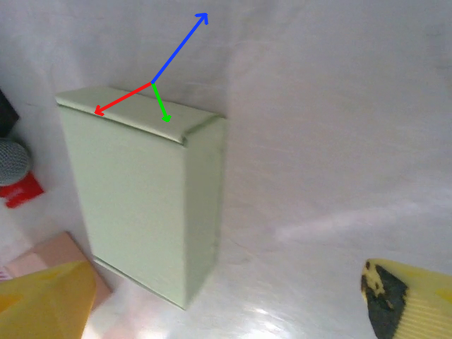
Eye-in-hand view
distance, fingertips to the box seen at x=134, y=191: 0.110m
